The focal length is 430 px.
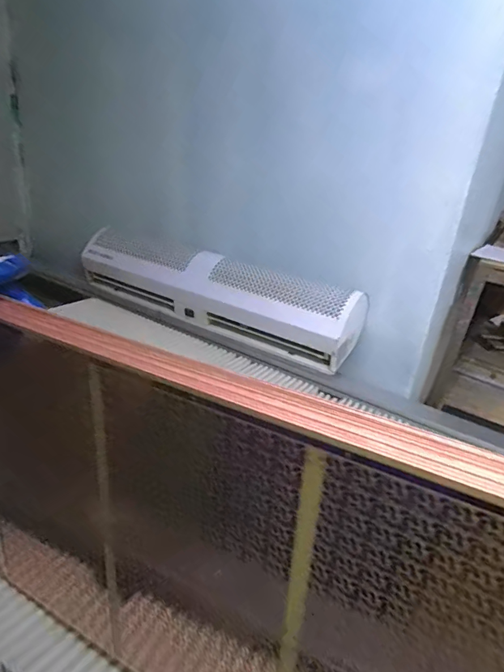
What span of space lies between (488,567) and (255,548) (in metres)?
0.138

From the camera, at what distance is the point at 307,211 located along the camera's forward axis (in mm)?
1308

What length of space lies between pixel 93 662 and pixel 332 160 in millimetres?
1173

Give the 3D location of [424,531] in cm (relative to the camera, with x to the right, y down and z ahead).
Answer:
(8.7, 9.9, 21.8)

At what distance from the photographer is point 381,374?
117.6cm

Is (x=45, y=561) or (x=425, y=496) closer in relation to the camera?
(x=425, y=496)

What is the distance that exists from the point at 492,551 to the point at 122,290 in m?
1.229

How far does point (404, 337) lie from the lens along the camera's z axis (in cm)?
113.2

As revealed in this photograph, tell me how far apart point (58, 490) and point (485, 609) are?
1.995 ft

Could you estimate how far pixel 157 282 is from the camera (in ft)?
4.123

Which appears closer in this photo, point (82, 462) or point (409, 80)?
point (82, 462)

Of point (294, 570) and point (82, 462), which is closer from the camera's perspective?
point (294, 570)

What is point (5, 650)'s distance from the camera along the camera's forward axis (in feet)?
1.467

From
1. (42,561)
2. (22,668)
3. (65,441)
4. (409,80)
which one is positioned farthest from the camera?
(409,80)

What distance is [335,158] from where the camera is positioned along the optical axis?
1184 millimetres

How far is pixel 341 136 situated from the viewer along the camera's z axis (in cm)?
114.4

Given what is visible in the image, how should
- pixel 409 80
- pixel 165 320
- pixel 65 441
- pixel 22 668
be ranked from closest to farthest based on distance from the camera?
1. pixel 22 668
2. pixel 65 441
3. pixel 409 80
4. pixel 165 320

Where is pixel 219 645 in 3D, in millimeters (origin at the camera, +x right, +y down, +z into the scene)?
(-35, 336, 471)

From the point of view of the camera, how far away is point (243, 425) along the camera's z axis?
0.256m

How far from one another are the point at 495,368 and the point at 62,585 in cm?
205.3

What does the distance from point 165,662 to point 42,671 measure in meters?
0.120

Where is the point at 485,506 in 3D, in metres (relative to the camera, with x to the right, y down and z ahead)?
(0.107, 0.079, 0.199)

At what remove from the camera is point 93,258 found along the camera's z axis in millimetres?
1322
